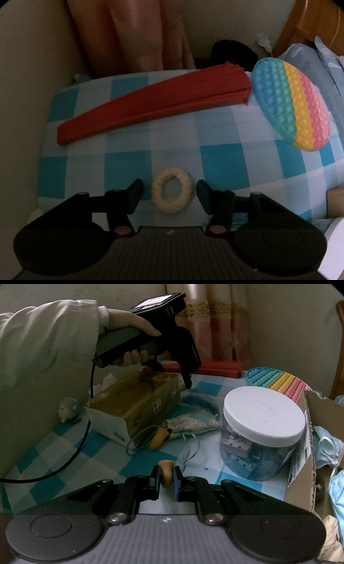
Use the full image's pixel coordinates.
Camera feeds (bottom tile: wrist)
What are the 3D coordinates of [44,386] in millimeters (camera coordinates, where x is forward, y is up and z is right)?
(251, 79, -256)

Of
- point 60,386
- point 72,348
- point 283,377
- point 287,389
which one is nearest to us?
point 72,348

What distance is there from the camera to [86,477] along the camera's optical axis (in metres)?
0.19

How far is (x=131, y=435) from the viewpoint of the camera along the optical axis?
0.667 ft

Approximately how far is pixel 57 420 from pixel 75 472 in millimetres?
172

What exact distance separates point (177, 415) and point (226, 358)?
1.480 ft

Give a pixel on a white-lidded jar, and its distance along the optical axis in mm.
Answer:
(262, 424), 137 mm

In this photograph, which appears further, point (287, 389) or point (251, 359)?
point (251, 359)

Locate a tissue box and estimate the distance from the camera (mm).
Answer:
[137, 406], 200 mm

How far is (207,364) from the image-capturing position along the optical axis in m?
0.42

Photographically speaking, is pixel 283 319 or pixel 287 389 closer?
pixel 287 389

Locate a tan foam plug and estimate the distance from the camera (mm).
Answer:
[166,474], 122 mm

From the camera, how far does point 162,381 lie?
0.25 metres

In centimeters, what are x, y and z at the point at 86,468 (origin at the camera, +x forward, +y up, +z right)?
(20.0, -6.1, -11.9)

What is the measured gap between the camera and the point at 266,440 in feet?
0.42

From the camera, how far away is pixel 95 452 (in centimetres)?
22.4

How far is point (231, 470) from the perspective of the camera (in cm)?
18.1

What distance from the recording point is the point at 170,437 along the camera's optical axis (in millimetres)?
226

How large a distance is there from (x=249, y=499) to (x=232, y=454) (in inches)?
4.18

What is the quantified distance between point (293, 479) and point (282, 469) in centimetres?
5.0
